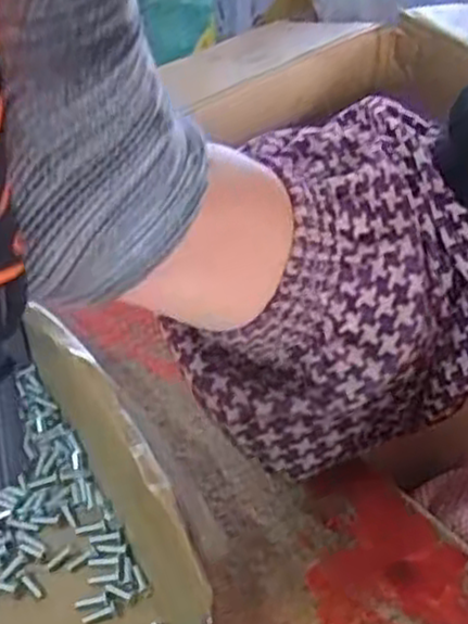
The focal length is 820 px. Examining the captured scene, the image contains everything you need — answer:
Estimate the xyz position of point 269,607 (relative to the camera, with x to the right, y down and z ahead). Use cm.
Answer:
(1.5, 12.0, 33.1)

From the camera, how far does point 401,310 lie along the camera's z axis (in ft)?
0.91

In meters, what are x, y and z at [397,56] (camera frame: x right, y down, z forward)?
(0.169, -0.262, 0.837)

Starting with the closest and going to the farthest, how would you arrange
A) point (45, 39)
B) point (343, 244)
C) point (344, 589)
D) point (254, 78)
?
1. point (45, 39)
2. point (343, 244)
3. point (344, 589)
4. point (254, 78)

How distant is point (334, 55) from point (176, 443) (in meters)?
0.54

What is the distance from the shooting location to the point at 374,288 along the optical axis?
277mm

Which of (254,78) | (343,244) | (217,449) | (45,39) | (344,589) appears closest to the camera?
(45,39)

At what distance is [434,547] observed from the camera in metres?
0.35

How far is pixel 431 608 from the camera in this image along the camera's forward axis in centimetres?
32.9

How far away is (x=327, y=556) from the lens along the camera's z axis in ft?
1.13

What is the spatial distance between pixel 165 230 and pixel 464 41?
2.354 ft

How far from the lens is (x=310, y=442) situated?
0.31 metres

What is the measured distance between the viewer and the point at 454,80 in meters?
0.84

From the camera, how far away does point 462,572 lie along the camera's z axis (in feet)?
1.11

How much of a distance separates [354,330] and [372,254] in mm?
27

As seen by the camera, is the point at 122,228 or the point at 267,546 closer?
the point at 122,228

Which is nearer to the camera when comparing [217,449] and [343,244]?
[343,244]

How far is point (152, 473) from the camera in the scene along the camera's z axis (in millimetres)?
324

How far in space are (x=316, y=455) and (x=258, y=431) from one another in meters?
0.03

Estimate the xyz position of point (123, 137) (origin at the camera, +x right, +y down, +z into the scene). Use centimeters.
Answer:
(-2.3, -3.7, 17.8)

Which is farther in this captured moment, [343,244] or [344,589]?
[344,589]

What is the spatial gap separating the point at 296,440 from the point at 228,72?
54.4cm
